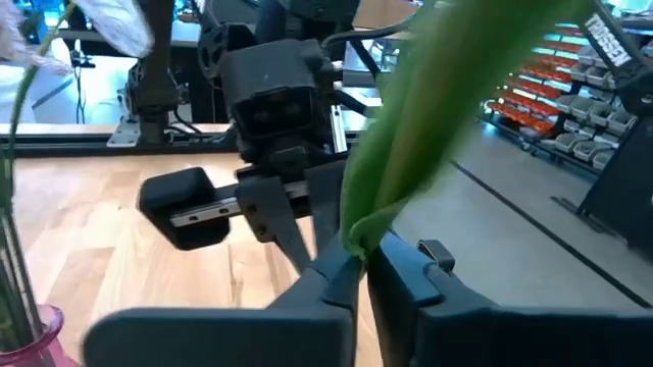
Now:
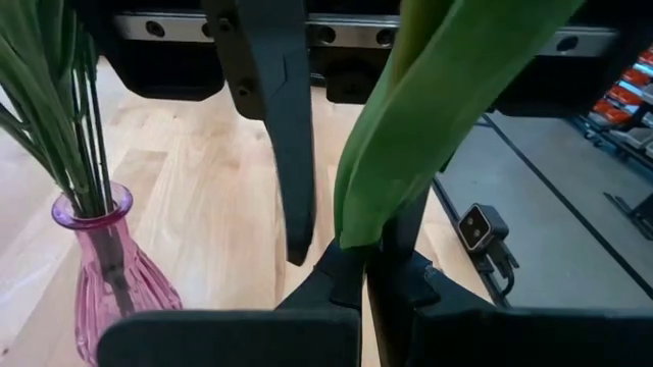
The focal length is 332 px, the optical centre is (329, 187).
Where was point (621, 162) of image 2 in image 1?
[558, 166]
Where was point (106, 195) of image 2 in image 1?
[34, 320]
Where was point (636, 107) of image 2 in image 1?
[556, 117]
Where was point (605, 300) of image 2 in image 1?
[577, 298]
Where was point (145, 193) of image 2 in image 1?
[90, 295]
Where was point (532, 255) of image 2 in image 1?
[502, 269]
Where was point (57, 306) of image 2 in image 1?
out of view
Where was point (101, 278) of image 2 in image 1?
out of view
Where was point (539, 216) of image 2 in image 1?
[500, 230]
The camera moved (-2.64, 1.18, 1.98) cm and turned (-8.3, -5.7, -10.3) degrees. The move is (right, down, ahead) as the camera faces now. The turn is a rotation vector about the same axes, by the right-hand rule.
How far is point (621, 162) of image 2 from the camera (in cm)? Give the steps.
Match in image 1: (558, 166)
Lens distortion: small
With the camera's turn undone = (558, 166) rotated by (8.3, 5.7, 10.3) degrees = (618, 162)
Parallax in x = 618 - 621 = -3 px, too small to triangulate
Depth by eye ≈ 308.5 cm
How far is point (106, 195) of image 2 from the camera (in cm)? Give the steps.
Match in image 1: (34, 320)
Lens distortion: small
With the camera's turn undone = (34, 320) rotated by (8.3, 5.7, 10.3) degrees = (84, 214)
Parallax in x = 84 - 106 = -22 px
Pixels from centre = 84 - 329 = -245 px
Depth = (focal length * move right - pixels from centre * move ahead) / parallax = (332 * (-2.64) - (-245) * 1.98) / (-22) = (-876.48 - (-485.1)) / (-22) = -391.38 / (-22) = 17.8 cm
